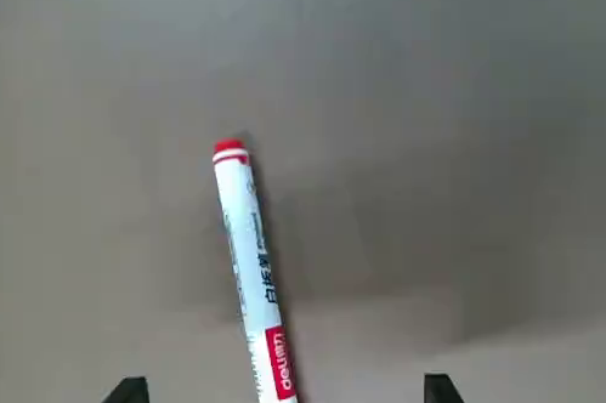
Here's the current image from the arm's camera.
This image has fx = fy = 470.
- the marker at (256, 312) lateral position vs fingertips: left 0.6 inches
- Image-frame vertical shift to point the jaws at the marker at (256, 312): up
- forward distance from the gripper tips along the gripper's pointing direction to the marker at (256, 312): 1.4 inches
